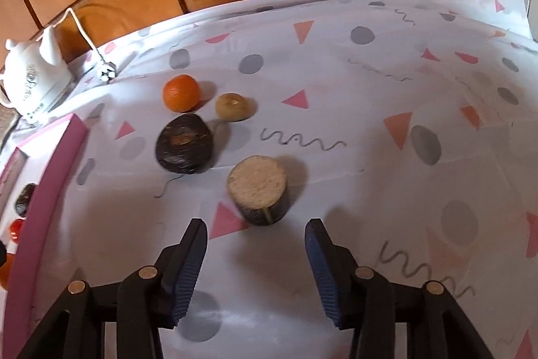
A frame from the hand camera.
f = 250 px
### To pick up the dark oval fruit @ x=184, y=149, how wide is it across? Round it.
2 inches

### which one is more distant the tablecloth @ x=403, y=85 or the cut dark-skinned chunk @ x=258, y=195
the tablecloth

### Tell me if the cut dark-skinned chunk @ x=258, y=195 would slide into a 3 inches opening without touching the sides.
yes

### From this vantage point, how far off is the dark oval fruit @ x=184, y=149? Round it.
7 inches

